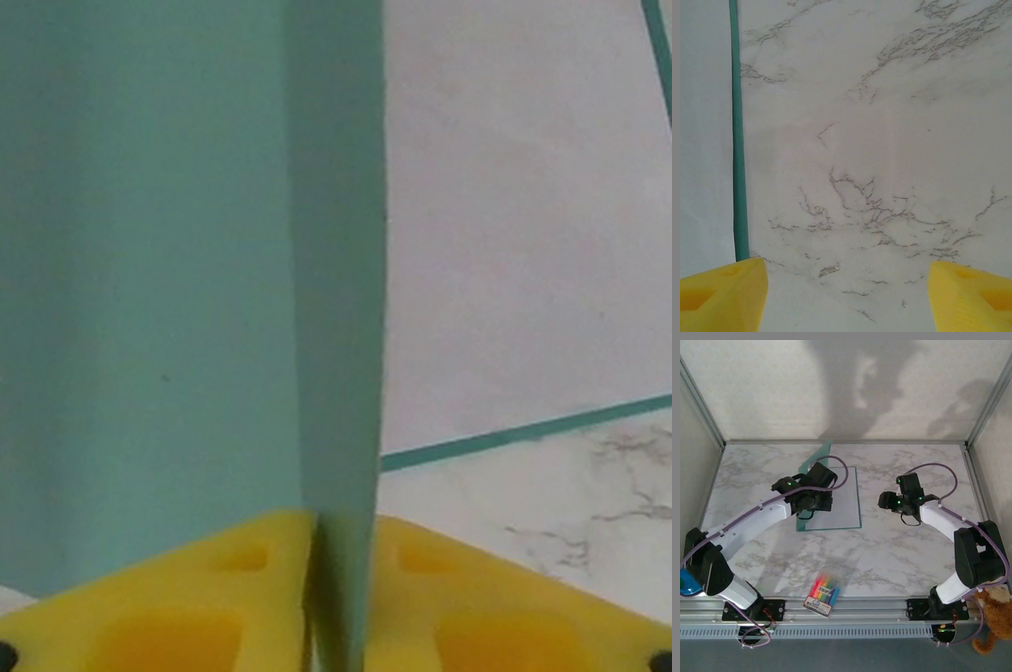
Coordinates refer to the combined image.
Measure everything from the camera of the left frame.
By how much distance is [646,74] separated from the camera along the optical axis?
27.3cm

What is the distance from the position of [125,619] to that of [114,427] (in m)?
0.197

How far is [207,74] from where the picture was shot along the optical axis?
9.55 inches

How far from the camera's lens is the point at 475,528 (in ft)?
0.892

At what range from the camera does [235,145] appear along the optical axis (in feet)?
0.796

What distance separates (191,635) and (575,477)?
0.722 ft

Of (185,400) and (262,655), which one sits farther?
(185,400)

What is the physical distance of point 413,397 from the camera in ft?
0.888

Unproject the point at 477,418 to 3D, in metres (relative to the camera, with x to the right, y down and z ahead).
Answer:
(0.044, 0.025, 0.271)

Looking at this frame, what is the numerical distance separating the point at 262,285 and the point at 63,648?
184mm

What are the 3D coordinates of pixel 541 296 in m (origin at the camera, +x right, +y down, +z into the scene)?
(0.064, -0.013, 0.272)

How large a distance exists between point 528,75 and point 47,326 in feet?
0.554

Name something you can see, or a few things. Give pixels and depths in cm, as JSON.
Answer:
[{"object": "files", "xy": [528, 136], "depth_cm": 27.2}, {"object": "folder", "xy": [109, 160], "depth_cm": 25.5}]

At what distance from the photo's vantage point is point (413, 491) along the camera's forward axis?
27.1 centimetres

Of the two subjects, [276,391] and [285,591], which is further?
[276,391]

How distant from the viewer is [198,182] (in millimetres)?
248

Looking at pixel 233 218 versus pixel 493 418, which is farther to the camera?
pixel 493 418

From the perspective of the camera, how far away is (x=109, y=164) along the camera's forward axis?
255mm
